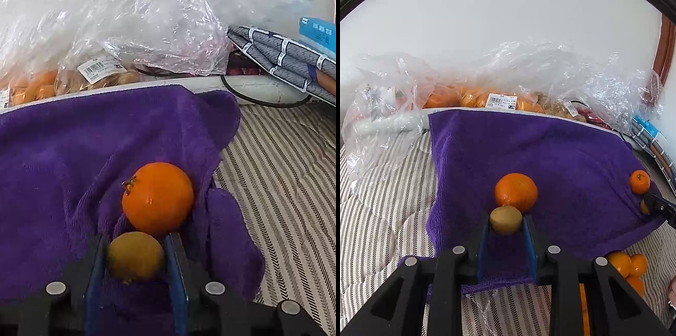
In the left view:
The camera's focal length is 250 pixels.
The spot at pixel (115,181) is at a depth of 18 centimeters.
The spot at pixel (50,73) is at a depth of 31 centimeters.
The spot at pixel (210,225) is at a depth of 13 centimeters.
The spot at pixel (194,164) is at a depth of 16 centimeters.
